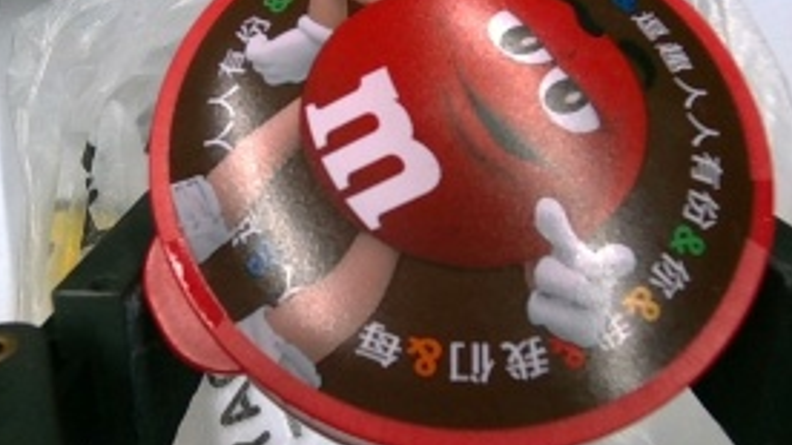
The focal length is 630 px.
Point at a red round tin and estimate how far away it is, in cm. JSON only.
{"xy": [460, 165], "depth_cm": 7.0}
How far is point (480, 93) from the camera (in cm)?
7.4
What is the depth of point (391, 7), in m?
0.079
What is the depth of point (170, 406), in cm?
7.6
